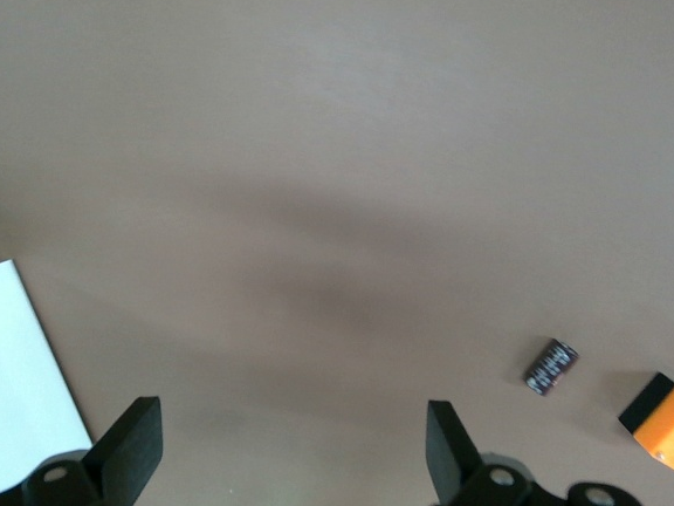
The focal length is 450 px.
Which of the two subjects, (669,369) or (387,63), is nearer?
(387,63)

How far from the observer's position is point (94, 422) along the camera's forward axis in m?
0.579

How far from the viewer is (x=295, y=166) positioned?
1.593 feet

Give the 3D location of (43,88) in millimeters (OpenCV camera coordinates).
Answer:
(-314, -176, 471)

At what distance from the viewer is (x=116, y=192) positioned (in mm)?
499

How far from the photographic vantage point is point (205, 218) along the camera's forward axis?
50.4cm

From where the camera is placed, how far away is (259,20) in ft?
1.469

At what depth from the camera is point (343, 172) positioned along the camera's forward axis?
485mm

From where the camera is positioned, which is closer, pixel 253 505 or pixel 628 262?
pixel 628 262

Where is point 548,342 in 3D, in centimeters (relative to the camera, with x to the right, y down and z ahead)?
(24.6, 10.4, 53.1)

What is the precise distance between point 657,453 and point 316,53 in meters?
0.560

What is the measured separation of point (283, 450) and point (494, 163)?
431 millimetres

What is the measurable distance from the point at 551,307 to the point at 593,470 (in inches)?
9.14

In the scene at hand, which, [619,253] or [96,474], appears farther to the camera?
[619,253]

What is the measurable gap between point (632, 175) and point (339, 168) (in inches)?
12.13

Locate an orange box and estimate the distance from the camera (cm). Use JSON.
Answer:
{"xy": [665, 422], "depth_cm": 50.2}

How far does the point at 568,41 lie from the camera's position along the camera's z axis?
1.460ft

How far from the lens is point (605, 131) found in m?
0.467
